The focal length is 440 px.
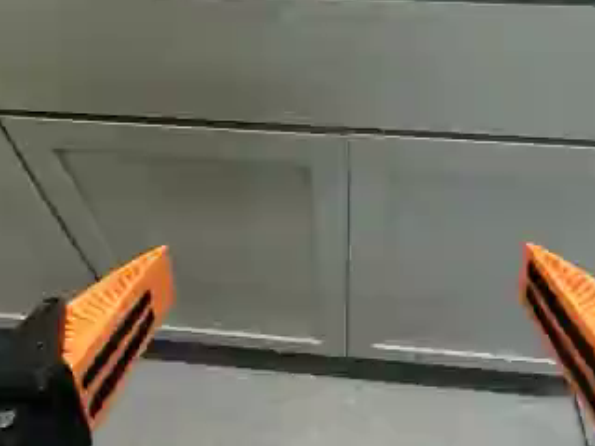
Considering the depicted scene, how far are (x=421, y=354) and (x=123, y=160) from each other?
61.6 centimetres

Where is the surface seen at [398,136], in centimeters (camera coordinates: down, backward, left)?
(-10.0, -49.5, -11.8)

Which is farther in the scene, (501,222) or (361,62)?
(501,222)

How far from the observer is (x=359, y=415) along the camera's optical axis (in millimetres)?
908

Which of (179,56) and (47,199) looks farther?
(47,199)

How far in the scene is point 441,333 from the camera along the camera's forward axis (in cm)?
80.0

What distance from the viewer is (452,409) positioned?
2.925 ft

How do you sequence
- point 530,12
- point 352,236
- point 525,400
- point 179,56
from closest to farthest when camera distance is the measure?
1. point 530,12
2. point 179,56
3. point 352,236
4. point 525,400

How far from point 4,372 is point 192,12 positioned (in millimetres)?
389

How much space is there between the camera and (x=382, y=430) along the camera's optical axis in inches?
34.88

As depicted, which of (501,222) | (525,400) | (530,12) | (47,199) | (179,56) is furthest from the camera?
(525,400)

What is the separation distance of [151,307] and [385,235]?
484 mm

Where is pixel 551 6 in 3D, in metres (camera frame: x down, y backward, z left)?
(-0.195, -0.355, -0.230)

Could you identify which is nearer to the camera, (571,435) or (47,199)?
(47,199)

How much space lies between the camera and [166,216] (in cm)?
68.1

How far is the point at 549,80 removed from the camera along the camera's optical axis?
41.0 centimetres

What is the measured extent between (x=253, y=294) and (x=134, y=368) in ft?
1.240

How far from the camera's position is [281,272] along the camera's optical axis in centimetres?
74.1

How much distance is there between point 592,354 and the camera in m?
0.126

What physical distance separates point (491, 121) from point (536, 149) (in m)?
0.066

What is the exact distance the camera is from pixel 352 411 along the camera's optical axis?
91.4cm

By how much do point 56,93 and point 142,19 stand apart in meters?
0.166

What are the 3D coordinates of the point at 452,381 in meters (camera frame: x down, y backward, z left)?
(0.319, -0.921, -0.318)
